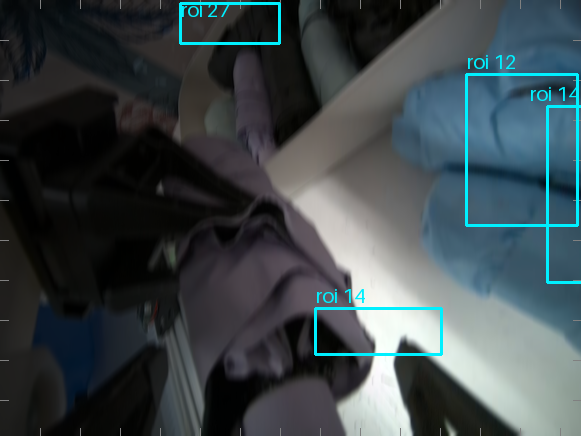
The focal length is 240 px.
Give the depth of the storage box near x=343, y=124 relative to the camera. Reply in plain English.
Depth: 0.19 meters.

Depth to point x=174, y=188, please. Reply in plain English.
Roughly 0.13 meters.

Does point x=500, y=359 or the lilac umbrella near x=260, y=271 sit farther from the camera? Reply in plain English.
I'd go with point x=500, y=359.

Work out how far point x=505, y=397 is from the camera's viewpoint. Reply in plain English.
I'd say 0.15 meters.

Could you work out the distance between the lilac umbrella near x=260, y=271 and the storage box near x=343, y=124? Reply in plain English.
That's roughly 0.14 meters.

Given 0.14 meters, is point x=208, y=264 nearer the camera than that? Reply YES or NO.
YES

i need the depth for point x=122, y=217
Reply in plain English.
Close to 0.10 meters.

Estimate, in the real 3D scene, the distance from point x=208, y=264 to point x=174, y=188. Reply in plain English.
I'd say 0.06 meters.

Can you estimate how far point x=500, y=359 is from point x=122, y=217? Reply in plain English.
Best guess: 0.22 meters.

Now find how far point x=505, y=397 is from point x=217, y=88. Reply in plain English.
~0.46 meters

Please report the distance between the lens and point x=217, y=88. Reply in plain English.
Somewhere near 0.40 meters.

